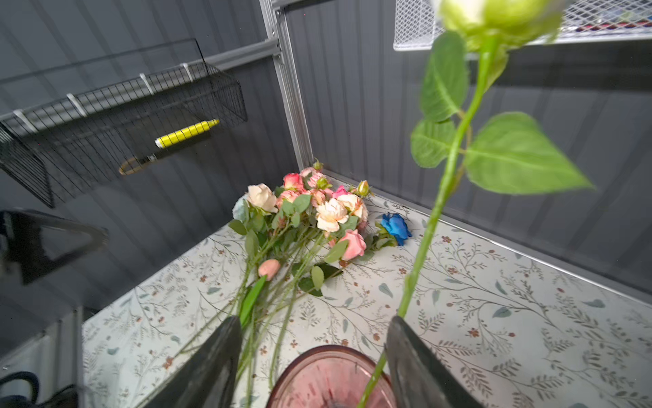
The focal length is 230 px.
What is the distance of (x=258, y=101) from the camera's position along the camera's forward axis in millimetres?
690

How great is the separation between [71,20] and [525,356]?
2.940 feet

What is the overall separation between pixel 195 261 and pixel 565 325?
2.382 feet

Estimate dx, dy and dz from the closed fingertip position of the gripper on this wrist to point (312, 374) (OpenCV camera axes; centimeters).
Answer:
(0.0, 7.9, 8.6)

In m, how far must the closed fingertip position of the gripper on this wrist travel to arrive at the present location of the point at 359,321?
0.35

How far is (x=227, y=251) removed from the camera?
597 mm

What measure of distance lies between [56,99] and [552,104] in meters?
0.84

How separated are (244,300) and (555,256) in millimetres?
608

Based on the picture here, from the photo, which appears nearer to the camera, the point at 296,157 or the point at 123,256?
the point at 123,256

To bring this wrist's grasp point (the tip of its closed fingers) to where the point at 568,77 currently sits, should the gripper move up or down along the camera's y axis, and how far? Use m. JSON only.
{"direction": "up", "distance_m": 0.207}

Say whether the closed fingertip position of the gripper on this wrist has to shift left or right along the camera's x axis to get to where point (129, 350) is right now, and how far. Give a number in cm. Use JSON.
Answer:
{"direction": "left", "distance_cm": 35.8}

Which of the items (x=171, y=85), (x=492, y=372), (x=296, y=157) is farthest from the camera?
(x=296, y=157)

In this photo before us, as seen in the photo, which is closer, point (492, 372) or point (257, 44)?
point (492, 372)

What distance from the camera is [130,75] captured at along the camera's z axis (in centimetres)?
48.0

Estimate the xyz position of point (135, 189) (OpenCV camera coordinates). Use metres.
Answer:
(-0.432, -0.020, 0.553)

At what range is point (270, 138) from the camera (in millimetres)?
760

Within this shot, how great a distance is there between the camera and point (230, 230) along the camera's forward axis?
656 millimetres

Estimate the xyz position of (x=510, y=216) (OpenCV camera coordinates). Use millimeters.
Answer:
(399, 34, 463)

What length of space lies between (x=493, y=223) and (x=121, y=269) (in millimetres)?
899

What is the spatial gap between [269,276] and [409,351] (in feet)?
1.38

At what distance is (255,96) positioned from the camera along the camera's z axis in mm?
677

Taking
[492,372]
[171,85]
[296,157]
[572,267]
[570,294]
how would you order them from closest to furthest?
[492,372] < [570,294] < [572,267] < [171,85] < [296,157]

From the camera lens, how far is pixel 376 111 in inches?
22.27

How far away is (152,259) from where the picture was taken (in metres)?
0.63

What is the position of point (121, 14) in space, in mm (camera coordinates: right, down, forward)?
(-376, -338, 447)

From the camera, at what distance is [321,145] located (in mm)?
794

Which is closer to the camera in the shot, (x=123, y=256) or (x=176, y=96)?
(x=176, y=96)
